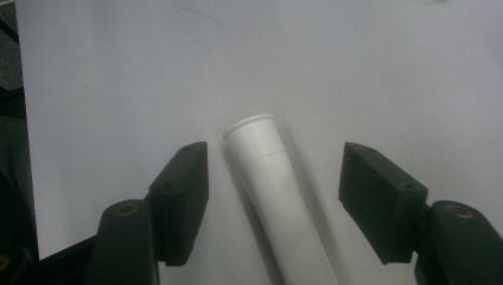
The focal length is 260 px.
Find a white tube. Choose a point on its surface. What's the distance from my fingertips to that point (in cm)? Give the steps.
Where the fingertips would meet: pixel (271, 157), depth ~ 11.2 cm
White tube: pixel (252, 137), depth ~ 12.5 cm
Ahead = object depth - fingertip depth = 12.5 - 11.2 = 1.3 cm
Right of the fingertips ~ -0.8 cm
Down from the fingertips ~ -0.9 cm
Straight-line distance = sqrt(ahead**2 + right**2 + down**2) = sqrt(1.3**2 + (-0.8)**2 + (-0.9)**2) = 1.8 cm
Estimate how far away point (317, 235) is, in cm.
12.4
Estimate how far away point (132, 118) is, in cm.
14.5
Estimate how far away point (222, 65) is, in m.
0.153
